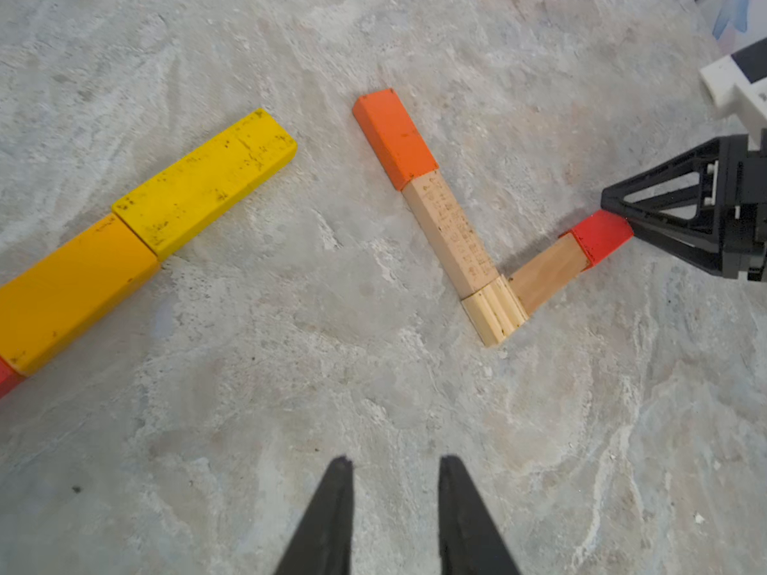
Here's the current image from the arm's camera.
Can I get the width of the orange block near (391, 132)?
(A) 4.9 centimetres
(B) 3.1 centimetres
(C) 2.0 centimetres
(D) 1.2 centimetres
B
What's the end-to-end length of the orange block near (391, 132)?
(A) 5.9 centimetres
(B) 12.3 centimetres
A
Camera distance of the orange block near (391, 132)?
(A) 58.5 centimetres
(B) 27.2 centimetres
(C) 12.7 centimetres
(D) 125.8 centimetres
B
